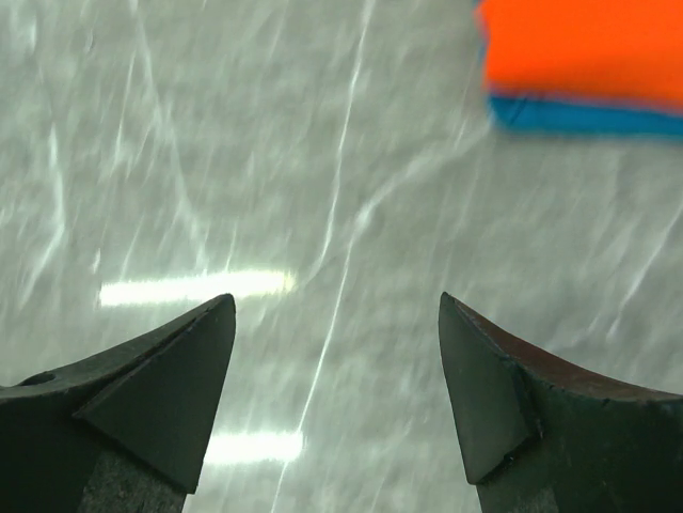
Query: I'd like to know which is nearer the camera: the point at [145, 247] or the point at [509, 442].
[a] the point at [145, 247]
[b] the point at [509, 442]
Result: [b] the point at [509, 442]
Query: Roughly how far is the point at [419, 352] from the point at [236, 179] in the actual scene?
[a] 31.4 centimeters
[b] 21.0 centimeters
Result: [b] 21.0 centimeters
Query: distance camera the point at [524, 242]
[a] 117.6 centimeters
[b] 77.7 centimeters
[c] 51.4 centimeters
[d] 34.0 centimeters
Result: [d] 34.0 centimeters
Query: Report the depth value at the point at [114, 206].
[a] 56.4 centimeters
[b] 23.1 centimeters
[c] 36.1 centimeters
Result: [c] 36.1 centimeters
